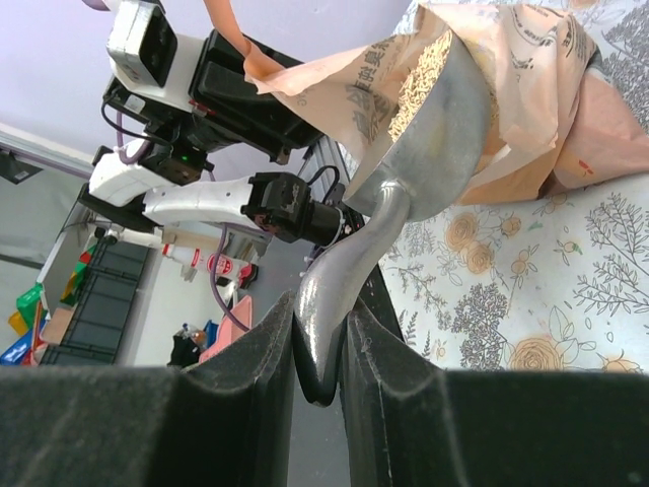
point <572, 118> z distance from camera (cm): 26
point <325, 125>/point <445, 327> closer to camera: point <325, 125>
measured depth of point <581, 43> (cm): 25
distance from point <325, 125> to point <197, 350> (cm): 238
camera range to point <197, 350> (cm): 239
